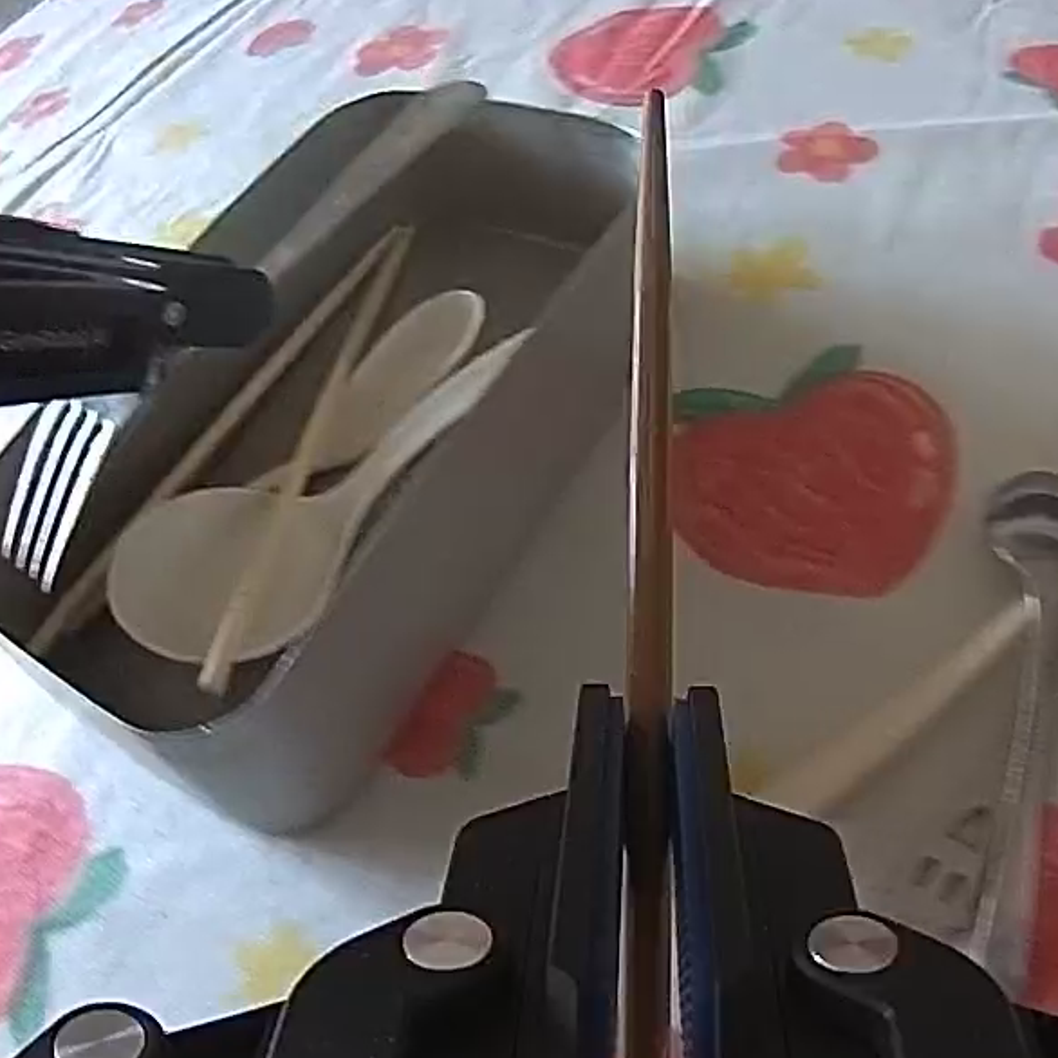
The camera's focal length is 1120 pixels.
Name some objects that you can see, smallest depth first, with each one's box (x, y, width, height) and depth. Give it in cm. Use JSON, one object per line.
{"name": "metal fork", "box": [0, 399, 119, 191], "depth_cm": 25.5}
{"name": "white plastic spoon", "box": [108, 336, 419, 328], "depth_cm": 26.4}
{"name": "white plastic spoon", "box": [251, 289, 235, 200], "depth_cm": 30.9}

